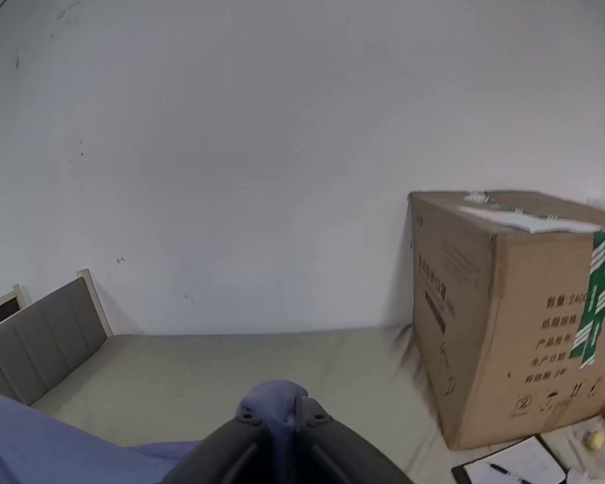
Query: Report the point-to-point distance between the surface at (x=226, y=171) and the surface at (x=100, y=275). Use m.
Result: 0.872
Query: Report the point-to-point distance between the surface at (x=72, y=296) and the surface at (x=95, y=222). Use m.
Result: 0.380
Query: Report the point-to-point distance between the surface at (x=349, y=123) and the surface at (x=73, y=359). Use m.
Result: 1.538
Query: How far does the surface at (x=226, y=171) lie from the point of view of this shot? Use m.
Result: 1.016
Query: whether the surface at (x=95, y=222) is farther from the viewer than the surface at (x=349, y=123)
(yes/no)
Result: Yes.
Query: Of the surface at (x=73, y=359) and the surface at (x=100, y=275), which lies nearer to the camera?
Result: surface at (x=73, y=359)
